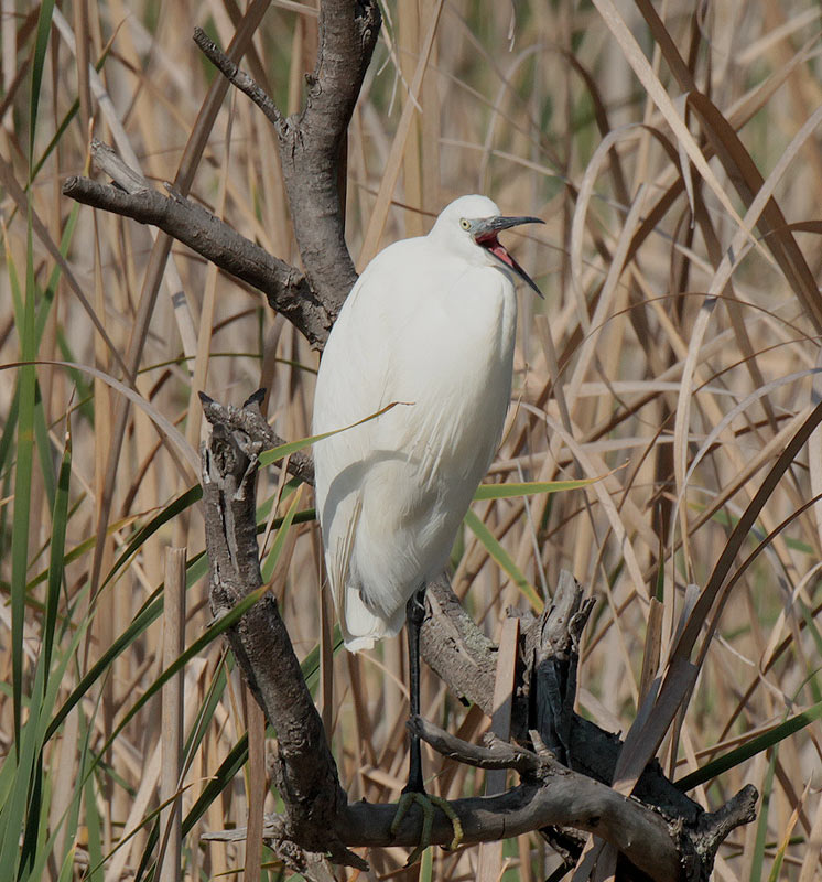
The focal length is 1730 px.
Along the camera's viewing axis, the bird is 4.3 ft out.
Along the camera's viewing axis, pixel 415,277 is 4.2 ft out.
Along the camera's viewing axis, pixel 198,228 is 3.9 ft out.
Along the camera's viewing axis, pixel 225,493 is 3.2 ft out.
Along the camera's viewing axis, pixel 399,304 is 4.2 ft out.
